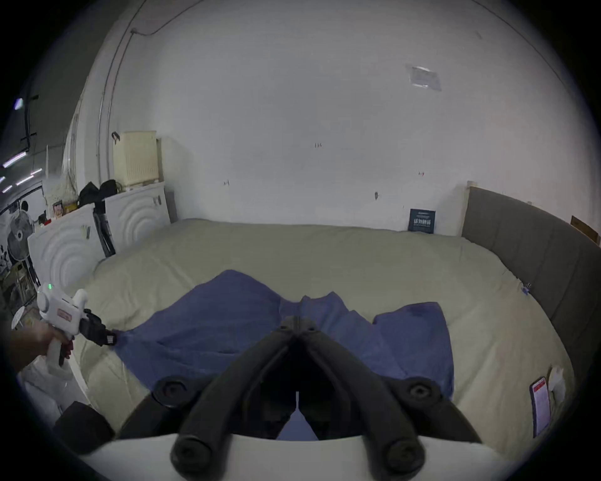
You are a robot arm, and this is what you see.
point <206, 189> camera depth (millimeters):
1185
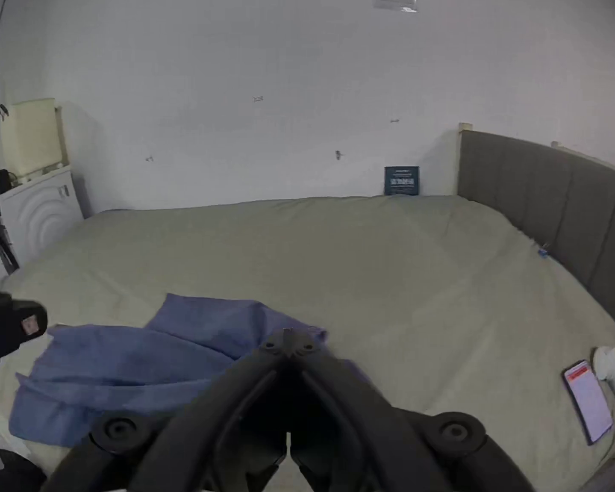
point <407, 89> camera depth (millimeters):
871
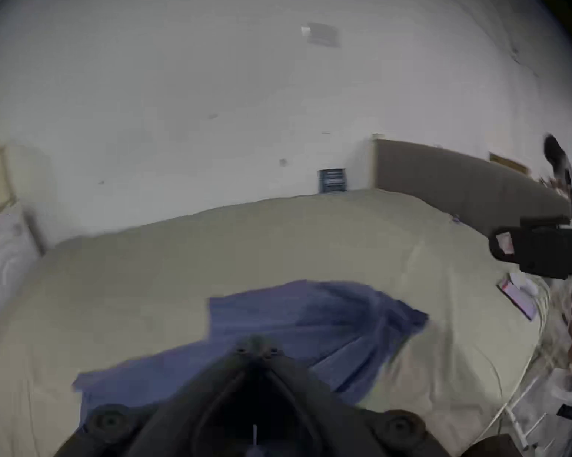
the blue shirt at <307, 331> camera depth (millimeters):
326
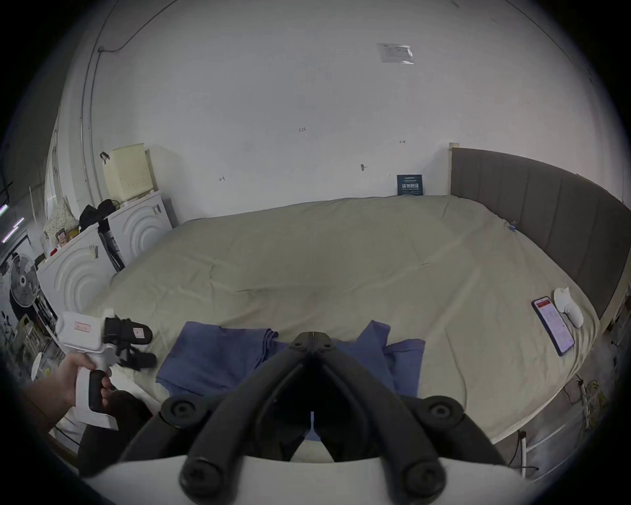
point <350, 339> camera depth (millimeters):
288
